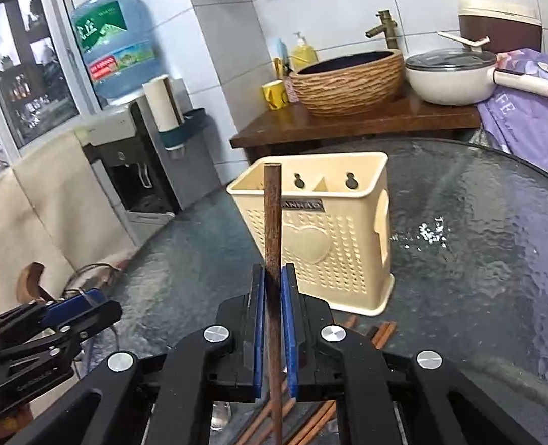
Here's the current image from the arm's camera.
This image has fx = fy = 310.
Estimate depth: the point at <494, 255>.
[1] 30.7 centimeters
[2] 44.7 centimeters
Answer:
1
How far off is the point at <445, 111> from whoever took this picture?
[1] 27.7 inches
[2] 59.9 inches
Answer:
1
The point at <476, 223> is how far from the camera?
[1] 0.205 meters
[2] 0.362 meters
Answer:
2
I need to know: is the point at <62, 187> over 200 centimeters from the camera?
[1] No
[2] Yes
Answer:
1
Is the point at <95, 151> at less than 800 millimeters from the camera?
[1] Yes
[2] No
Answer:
2
